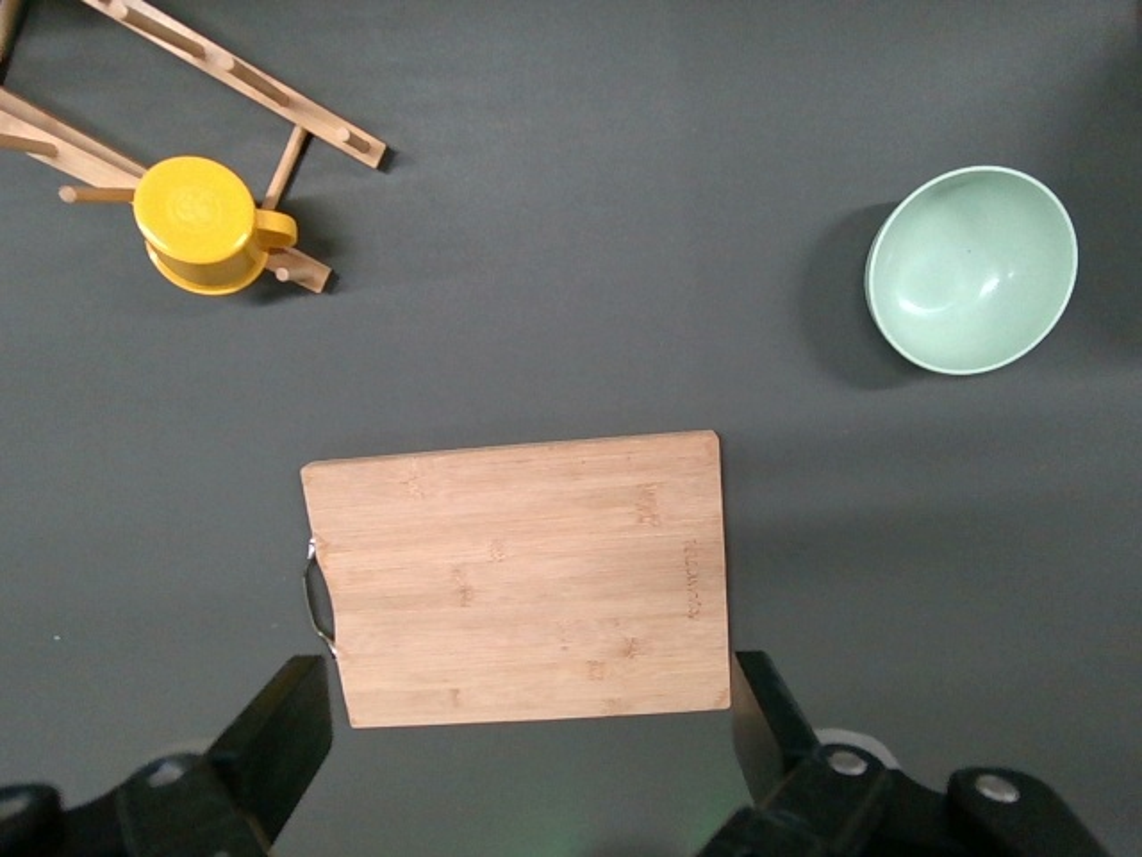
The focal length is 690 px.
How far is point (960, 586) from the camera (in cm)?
55.9
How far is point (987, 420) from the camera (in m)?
0.53
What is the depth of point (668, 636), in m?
0.57
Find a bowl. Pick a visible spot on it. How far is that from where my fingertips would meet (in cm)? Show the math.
Where the fingertips would meet: at (533, 697), depth ≈ 16.4 cm
Bowl: at (973, 259), depth ≈ 49.2 cm
Ahead = object depth − fingertip depth = 49.2 − 16.4 = 32.8 cm
Right of the fingertips ≈ 29.5 cm
Down from the fingertips ≈ -18.9 cm
Distance = √(ahead² + right² + down²) = √(32.8² + 29.5² + (-18.9)²) = 48.0 cm
